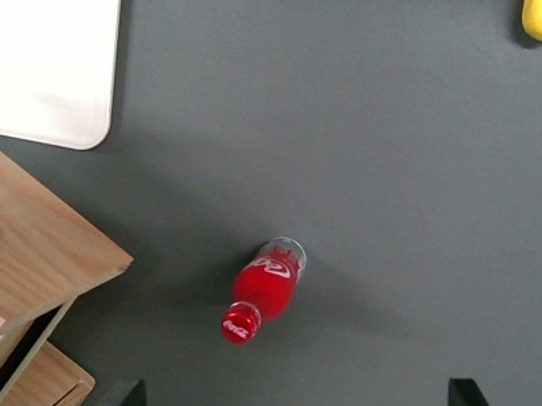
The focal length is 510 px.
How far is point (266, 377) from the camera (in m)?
0.61
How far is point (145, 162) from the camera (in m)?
0.57
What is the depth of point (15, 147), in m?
0.58
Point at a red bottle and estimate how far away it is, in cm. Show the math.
Location: (266, 283)
Edges: (237, 277), (288, 303)
Size in the image = √((288 − 237)² + (303 − 277)²) = 57 px
Real size ≈ 5.3 cm
Distance from the camera = focal length × real size ÷ size in the image = 510 × 5.3 ÷ 57 = 47.4 cm
